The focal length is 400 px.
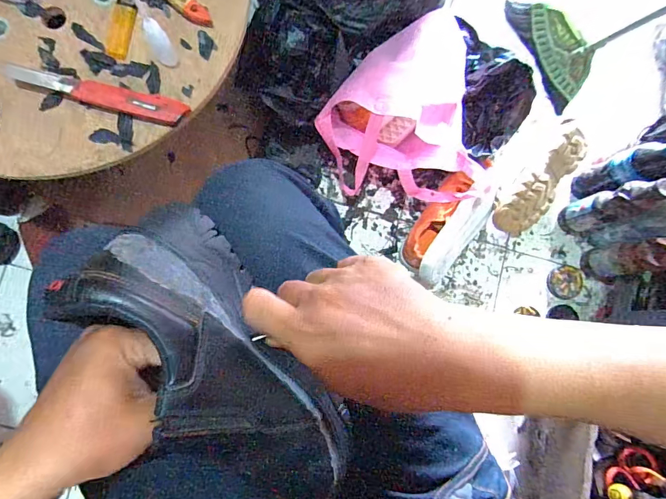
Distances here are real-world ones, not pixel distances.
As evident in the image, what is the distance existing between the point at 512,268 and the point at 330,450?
725 mm

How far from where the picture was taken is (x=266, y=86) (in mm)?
794

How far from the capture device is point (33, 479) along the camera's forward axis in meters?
0.209

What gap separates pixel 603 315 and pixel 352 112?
0.706 metres

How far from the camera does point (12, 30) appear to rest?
505 millimetres

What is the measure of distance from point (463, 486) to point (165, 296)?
0.302m

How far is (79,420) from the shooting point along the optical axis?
0.734 ft

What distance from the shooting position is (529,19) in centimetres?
94.0

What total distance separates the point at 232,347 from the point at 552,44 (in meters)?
1.008

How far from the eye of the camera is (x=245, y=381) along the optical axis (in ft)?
0.892

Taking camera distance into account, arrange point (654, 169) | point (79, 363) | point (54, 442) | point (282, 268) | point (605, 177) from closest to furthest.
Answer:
point (54, 442) < point (79, 363) < point (282, 268) < point (654, 169) < point (605, 177)

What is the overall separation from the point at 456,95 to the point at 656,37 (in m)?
0.543

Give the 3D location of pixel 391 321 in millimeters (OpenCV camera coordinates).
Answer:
(34, 42, 230)

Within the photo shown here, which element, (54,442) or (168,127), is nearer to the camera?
(54,442)

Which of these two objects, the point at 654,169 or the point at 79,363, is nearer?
the point at 79,363

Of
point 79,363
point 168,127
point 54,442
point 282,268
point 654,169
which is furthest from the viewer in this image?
point 654,169

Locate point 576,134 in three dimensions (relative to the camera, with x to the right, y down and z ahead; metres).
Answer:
(0.495, -0.232, 0.837)

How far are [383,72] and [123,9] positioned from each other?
1.470 feet

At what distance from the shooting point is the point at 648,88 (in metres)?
0.981

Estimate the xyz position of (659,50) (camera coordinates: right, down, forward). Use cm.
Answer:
(75.4, -45.7, 96.5)

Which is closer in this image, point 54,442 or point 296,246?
point 54,442

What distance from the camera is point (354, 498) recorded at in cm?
32.8

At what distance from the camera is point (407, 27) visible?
0.844 m
